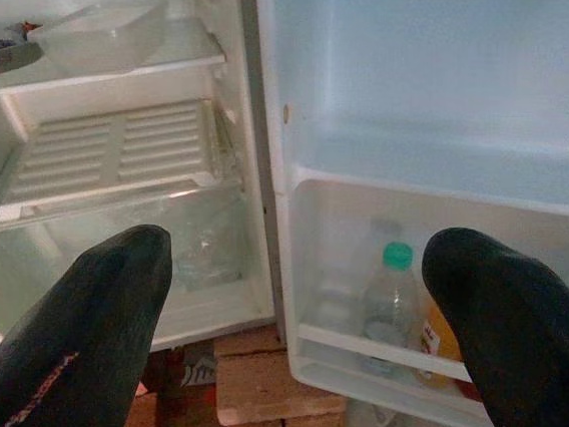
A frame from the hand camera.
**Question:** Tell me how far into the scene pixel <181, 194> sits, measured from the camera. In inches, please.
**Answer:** Around 21.9 in

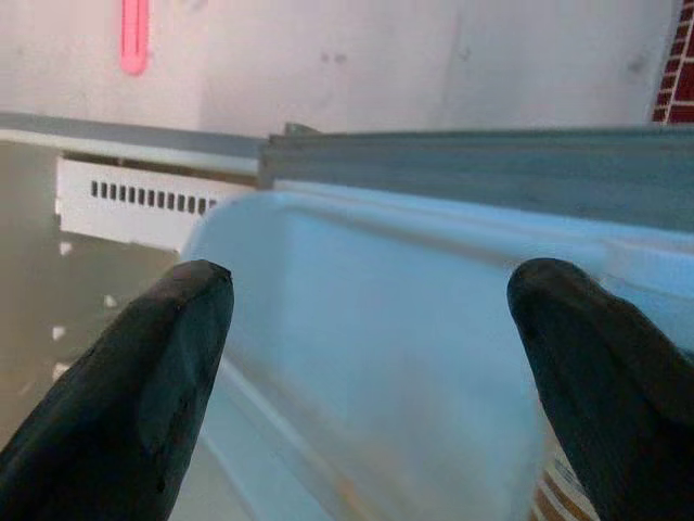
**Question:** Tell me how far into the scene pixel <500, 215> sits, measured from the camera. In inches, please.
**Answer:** Around 6.7 in

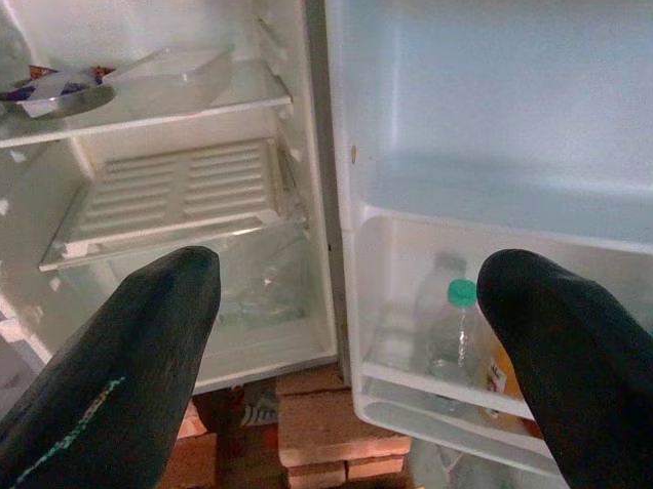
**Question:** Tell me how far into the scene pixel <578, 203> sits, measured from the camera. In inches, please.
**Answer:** Around 12.7 in

